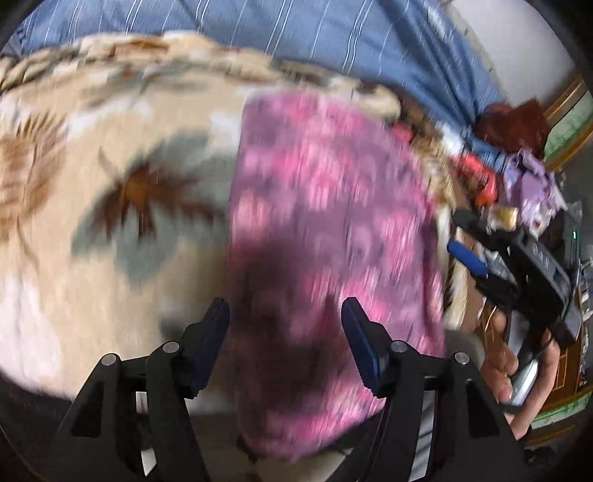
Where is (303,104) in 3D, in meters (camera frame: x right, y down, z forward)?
(0.015, -0.119, 0.169)

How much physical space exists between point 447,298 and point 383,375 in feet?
1.028

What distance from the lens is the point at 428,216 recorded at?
198 mm

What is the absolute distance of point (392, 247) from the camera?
0.162 m

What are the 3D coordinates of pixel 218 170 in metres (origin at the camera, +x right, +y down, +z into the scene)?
(-0.056, -0.060, 0.175)

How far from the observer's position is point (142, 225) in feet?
0.450

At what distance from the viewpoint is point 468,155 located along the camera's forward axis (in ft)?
1.478

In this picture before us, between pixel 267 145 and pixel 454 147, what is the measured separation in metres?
0.594

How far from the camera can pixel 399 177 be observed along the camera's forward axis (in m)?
0.186

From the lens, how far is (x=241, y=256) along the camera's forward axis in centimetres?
12.9

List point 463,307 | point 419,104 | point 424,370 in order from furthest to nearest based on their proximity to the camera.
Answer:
point 419,104
point 463,307
point 424,370

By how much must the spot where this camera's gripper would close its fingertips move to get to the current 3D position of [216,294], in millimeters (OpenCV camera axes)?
(-48, 0, 18)

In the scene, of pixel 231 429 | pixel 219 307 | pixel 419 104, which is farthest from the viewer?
pixel 419 104

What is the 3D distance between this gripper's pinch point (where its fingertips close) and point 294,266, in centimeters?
2.2

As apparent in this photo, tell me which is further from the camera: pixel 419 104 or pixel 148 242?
pixel 419 104

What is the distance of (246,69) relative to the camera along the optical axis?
0.278 m

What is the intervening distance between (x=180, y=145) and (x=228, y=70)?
7.75 inches

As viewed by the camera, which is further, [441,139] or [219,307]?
[441,139]

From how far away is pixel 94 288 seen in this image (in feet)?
0.369

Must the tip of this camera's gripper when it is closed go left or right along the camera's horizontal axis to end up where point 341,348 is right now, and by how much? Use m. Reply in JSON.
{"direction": "right", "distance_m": 0.034}

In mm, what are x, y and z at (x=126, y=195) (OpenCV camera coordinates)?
(-117, -35, 135)

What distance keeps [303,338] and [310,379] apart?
0.026 m

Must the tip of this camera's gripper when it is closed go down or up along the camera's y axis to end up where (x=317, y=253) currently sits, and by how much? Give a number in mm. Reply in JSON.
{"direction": "up", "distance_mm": 29}

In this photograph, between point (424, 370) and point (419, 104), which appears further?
point (419, 104)

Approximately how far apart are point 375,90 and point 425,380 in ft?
1.711

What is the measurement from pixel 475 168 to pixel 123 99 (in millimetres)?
740

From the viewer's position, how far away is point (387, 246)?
6.31 inches
